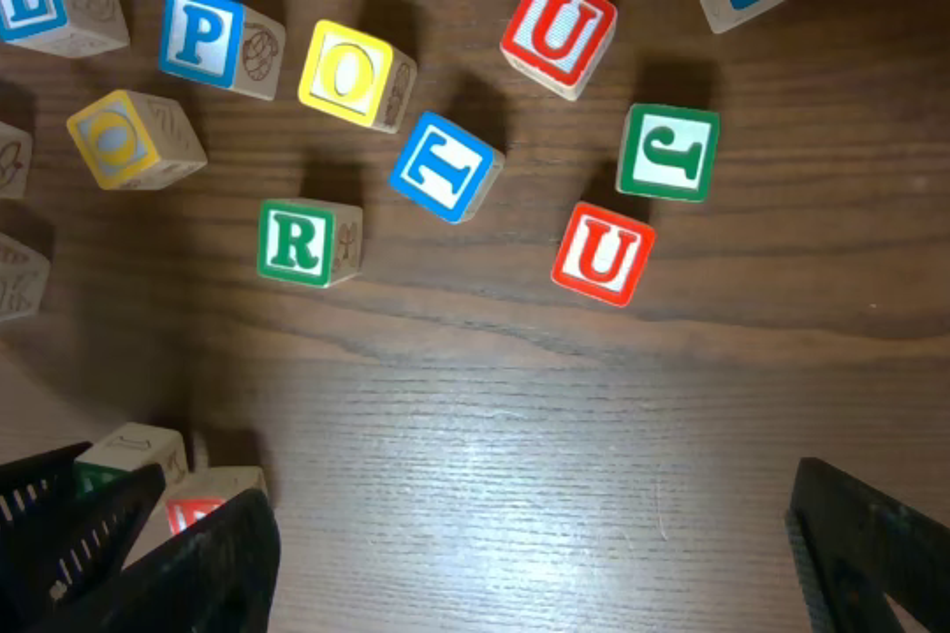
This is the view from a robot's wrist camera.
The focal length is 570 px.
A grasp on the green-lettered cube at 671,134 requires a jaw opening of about 31 millimetres.
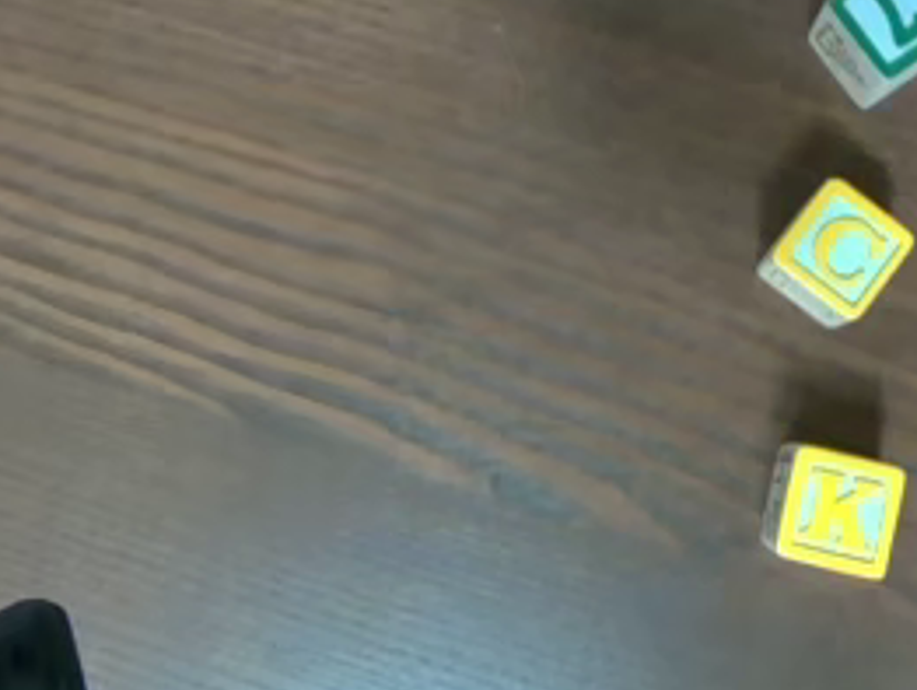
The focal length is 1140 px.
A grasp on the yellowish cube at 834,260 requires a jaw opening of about 31 millimetres.
